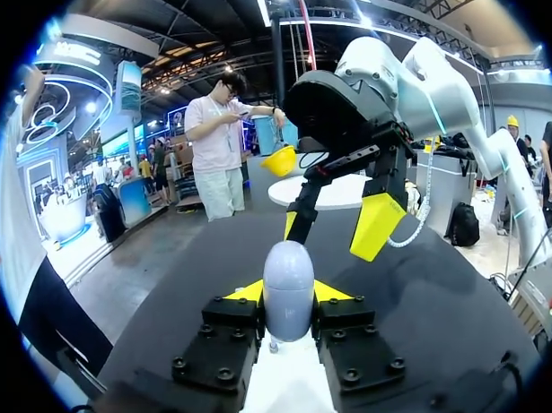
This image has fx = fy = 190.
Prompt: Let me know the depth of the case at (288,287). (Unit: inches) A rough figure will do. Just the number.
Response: 3

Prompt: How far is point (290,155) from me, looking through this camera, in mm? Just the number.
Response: 1111

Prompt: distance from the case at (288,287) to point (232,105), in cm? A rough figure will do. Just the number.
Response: 136

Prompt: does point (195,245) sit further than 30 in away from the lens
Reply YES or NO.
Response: NO.

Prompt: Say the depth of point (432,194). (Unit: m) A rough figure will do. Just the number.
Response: 1.48

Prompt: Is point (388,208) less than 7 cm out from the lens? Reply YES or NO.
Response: NO.

